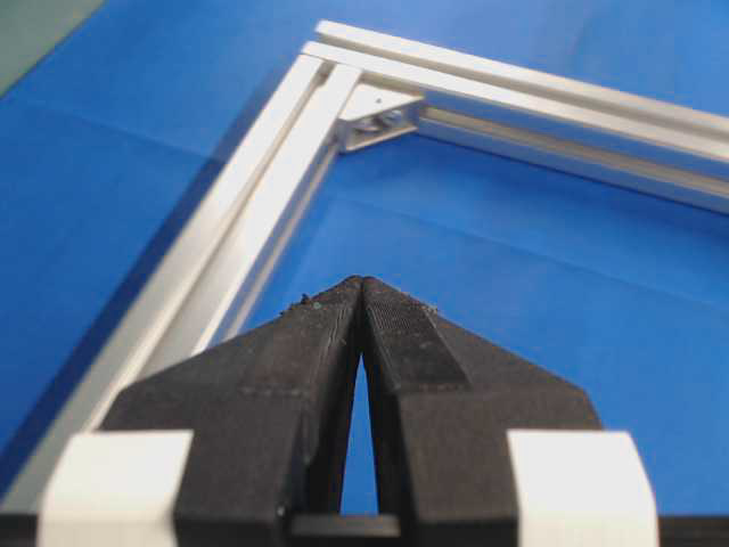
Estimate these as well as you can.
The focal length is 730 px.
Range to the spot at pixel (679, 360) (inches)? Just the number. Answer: 10.7
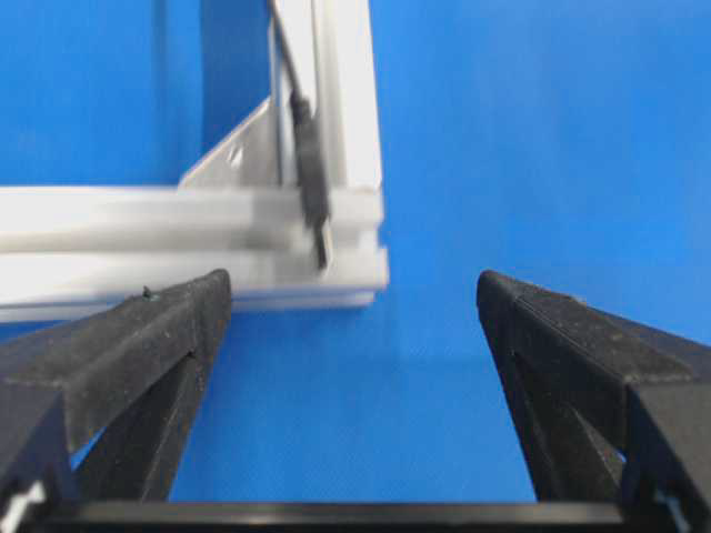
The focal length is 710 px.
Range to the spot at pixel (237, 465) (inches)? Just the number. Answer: 7.8
